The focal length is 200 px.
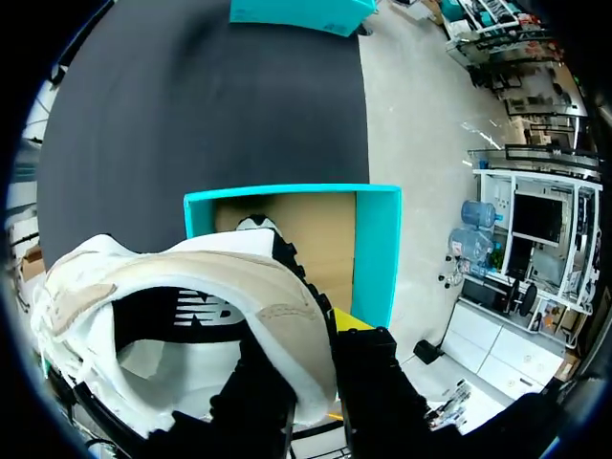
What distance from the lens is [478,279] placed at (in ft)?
5.054

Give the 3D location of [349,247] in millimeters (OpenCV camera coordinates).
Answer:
(64, 25, 427)

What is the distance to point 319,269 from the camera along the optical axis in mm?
414

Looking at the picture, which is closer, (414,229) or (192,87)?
(192,87)

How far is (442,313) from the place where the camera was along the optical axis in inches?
81.17

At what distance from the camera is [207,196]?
19.3 centimetres

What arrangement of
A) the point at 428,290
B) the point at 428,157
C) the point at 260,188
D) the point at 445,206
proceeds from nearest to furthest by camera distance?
the point at 260,188 → the point at 428,157 → the point at 445,206 → the point at 428,290

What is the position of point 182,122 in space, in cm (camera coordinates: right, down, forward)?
(-25.2, -20.7, 26.1)

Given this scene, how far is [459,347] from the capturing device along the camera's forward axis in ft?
6.382

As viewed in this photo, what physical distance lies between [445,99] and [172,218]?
2.441 meters

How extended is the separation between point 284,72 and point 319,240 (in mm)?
363

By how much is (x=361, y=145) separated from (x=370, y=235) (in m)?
0.196

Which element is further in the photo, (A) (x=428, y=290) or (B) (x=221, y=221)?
(A) (x=428, y=290)

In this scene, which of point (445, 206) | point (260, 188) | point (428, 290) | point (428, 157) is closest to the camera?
point (260, 188)

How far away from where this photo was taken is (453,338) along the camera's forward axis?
2070 mm

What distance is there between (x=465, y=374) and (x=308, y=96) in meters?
3.181

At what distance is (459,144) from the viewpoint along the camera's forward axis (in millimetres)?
1635

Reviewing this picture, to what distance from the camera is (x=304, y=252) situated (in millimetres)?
396

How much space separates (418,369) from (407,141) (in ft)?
8.394

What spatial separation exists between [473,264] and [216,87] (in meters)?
2.588

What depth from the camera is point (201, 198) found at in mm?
192

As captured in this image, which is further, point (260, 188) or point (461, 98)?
point (461, 98)

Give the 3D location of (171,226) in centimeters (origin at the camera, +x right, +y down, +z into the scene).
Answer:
(-27.0, -1.7, 29.6)
